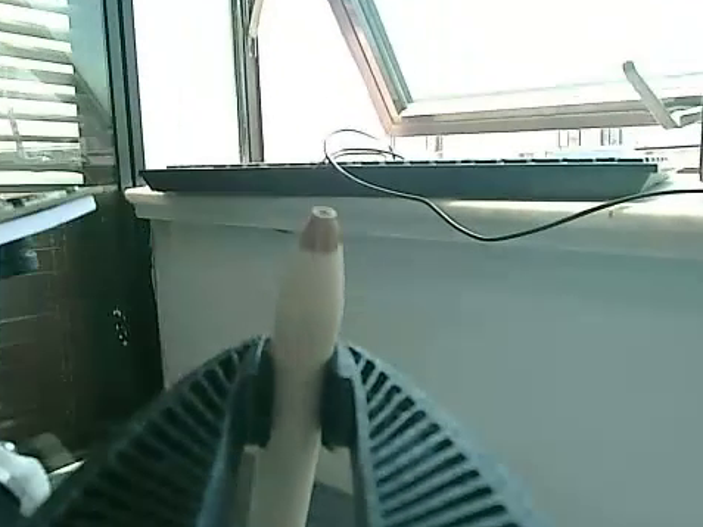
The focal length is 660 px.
- If I'm looking through this camera, how far away is the pen at column 298, row 377?
1) 0.177 m
2) 0.121 m
3) 0.260 m
- 2
- Which is farther out, the spot at pixel column 419, row 203 or the spot at pixel column 439, row 84?
1) the spot at pixel column 419, row 203
2) the spot at pixel column 439, row 84
- 2
- From this vantage point, how far off is the spot at pixel column 579, row 99?
1) 0.812 m
2) 2.666 m
3) 1.471 m
- 1
- Report the depth value at the spot at pixel column 417, row 31.
1) 0.903 m
2) 1.960 m
3) 9.227 m
4) 4.253 m
- 1
